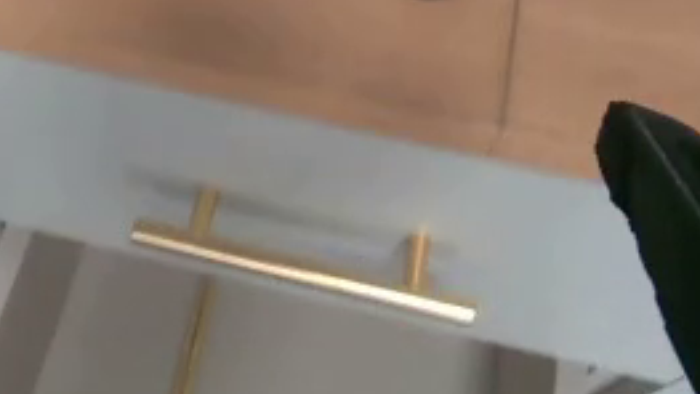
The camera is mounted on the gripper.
Question: I need to know which of the spot at pixel [517, 336] and the spot at pixel [51, 150] is farther from the camera.
Answer: the spot at pixel [517, 336]

Question: I'd like the distance from the camera to the spot at pixel [416, 363]. Answer in inches. No need to be exact.
Answer: 27 inches

Question: Distance from the spot at pixel [51, 150] to the spot at pixel [416, 363] in inches? No need to be exact.
Answer: 16 inches

Question: What is the depth value of the spot at pixel [485, 78] in inches? No need to be exact.
Answer: 11 inches

Question: Can you measure the spot at pixel [517, 336] to the spot at pixel [339, 177] in inches? No need to be exact.
Answer: 8 inches

Question: From where the camera sits, does the spot at pixel [38, 270] lie nearer than the spot at pixel [485, 179]? Return a boolean.
Answer: false

